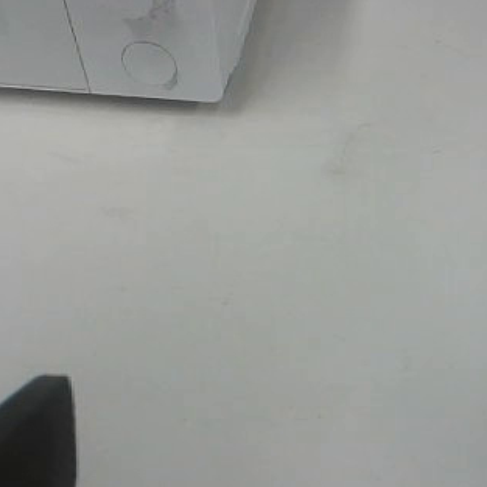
> would the round button be more than 0.05 meters across
no
